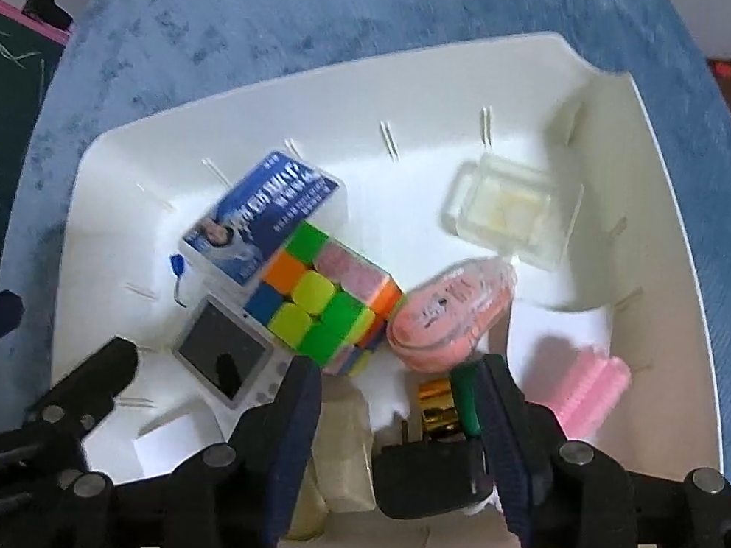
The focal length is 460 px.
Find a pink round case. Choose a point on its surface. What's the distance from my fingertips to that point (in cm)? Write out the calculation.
Where the fingertips would meet: pixel (402, 375), depth ≈ 12.9 cm
Pink round case: pixel (452, 312), depth ≈ 21.1 cm
Ahead = object depth - fingertip depth = 21.1 - 12.9 = 8.2 cm
Right of the fingertips ≈ 2.4 cm
Down from the fingertips ≈ -0.7 cm
Straight-line distance = √(ahead² + right² + down²) = √(8.2² + 2.4² + (-0.7)²) = 8.6 cm
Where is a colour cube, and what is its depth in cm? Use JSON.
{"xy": [330, 305], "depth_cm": 19.7}
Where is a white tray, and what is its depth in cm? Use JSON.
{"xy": [667, 205], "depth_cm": 15.8}
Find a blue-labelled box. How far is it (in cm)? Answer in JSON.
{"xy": [264, 216], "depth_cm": 22.7}
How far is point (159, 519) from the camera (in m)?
0.062
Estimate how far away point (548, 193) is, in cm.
24.9
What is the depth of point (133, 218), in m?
0.262
